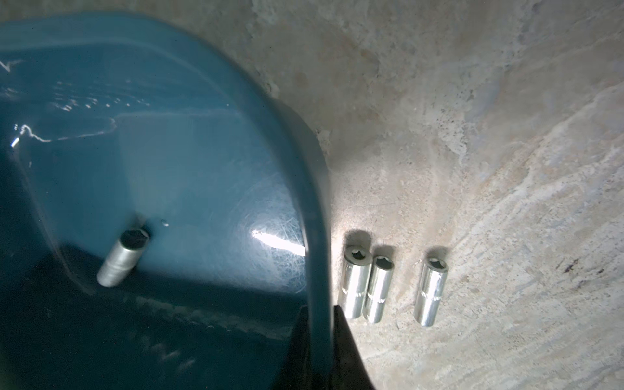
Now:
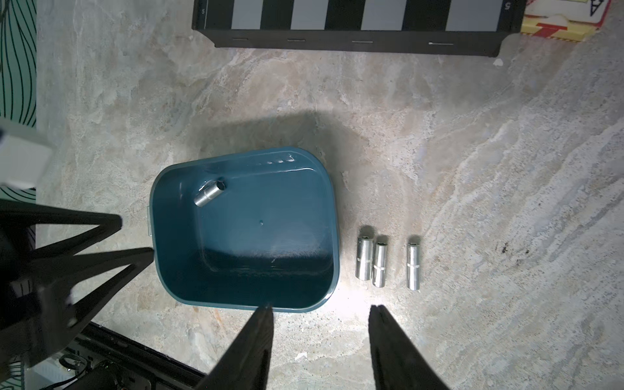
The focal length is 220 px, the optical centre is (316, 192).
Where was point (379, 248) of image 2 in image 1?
[381, 272]
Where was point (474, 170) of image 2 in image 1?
[574, 142]
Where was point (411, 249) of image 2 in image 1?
[434, 274]
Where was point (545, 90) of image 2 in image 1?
out of view
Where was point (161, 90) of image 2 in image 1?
out of view
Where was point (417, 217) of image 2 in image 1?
[449, 220]
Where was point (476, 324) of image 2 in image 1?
[495, 350]
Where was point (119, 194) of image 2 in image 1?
out of view
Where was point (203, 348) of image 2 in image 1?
hidden
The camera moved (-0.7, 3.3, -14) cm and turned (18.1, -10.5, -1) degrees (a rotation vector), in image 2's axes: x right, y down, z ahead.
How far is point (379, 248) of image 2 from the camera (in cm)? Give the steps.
In image 1: (381, 272)
Lens distortion: small
Without the rotation = (381, 272) rotated by (-18.1, 10.5, 1) degrees = (445, 379)
Disparity in y = 379 - 248 = 131 px
Pixels from centre = 379 - 192 = 187 px
Depth = (focal length · move down - pixels from centre · move ahead) / disparity = (220 · 3.3 - 187 · (-14)) / 131 = (726 - (-2618)) / 131 = 3344 / 131 = 25.5 cm
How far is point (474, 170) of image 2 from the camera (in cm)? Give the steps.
In image 1: (574, 142)
Lens distortion: small
Without the rotation = (574, 142) rotated by (-18.1, 10.5, 1) degrees = (689, 215)
Disparity in x = 689 - 474 = 215 px
Pixels from centre = 689 - 316 = 373 px
Depth = (focal length · move right - pixels from centre · move ahead) / disparity = (220 · (-0.7) - 373 · (-14)) / 215 = (-154 - (-5222)) / 215 = 5068 / 215 = 23.6 cm
